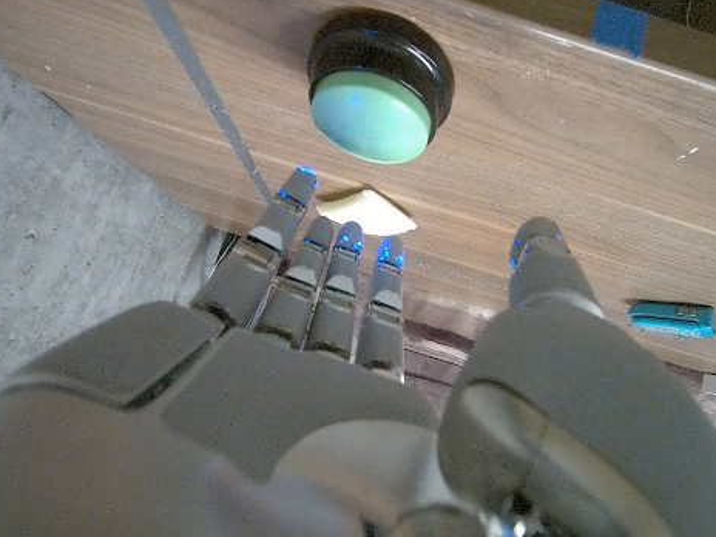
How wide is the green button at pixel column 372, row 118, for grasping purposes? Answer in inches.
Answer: 2.6 inches
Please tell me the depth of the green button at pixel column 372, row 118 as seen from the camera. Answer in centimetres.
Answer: 18.5 centimetres
